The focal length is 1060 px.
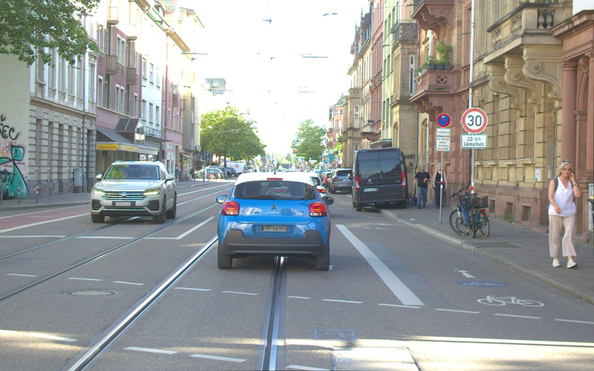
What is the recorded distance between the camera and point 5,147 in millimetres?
45606

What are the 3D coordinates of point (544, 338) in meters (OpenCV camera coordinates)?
(2.37, 1.48, 10.09)

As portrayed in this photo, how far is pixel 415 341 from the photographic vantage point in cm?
971

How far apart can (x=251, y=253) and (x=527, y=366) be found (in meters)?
7.05

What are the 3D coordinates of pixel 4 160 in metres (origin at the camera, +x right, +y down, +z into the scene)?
(-12.51, -0.89, 45.68)

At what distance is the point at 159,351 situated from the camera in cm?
884

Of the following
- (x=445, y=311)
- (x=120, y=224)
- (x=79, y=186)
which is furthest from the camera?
(x=79, y=186)

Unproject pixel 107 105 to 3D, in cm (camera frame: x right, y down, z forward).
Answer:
(-1095, -443, 6205)

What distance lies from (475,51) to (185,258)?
25.1 m

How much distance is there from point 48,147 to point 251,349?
4052 centimetres

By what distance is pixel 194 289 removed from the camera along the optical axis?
13.3m

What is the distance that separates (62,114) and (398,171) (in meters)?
17.6

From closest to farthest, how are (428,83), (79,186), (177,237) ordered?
(177,237) → (428,83) → (79,186)

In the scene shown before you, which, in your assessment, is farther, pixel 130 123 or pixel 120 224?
pixel 130 123

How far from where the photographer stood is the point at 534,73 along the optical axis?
25.0 meters

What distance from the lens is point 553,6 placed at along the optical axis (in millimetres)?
24834

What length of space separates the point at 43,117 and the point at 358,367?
39.6 meters

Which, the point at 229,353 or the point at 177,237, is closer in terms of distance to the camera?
the point at 229,353

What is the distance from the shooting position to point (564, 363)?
8.76m

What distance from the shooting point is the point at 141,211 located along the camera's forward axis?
28.7m

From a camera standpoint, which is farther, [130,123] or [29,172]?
[130,123]

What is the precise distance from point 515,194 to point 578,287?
18080 millimetres

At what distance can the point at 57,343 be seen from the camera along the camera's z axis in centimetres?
902
